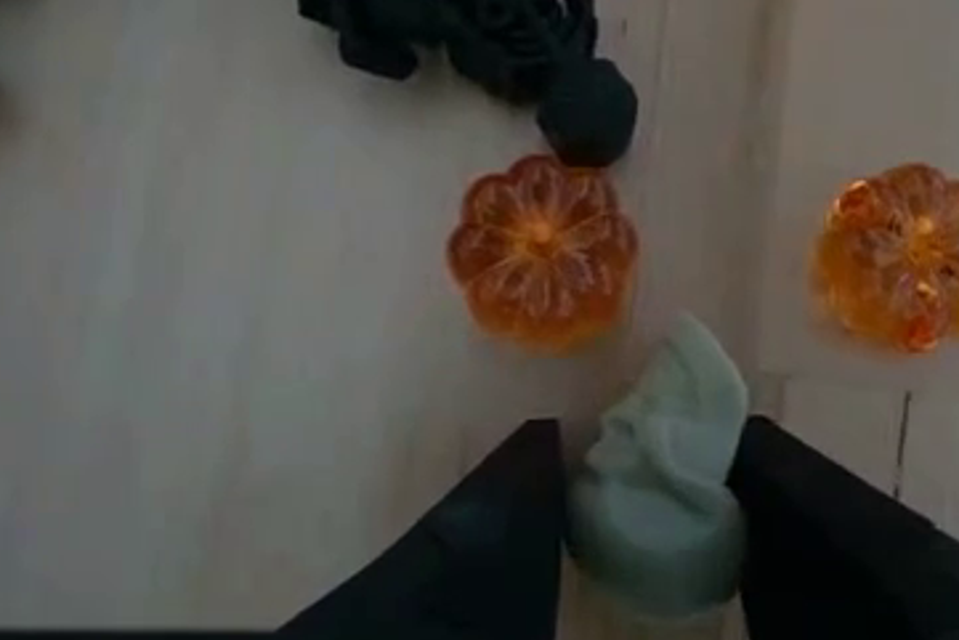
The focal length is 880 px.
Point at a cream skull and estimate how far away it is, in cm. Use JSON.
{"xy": [660, 479], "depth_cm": 9.2}
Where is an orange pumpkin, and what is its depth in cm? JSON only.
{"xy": [545, 248], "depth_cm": 10.8}
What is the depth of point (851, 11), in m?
0.117
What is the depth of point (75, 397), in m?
0.108
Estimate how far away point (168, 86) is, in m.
0.113
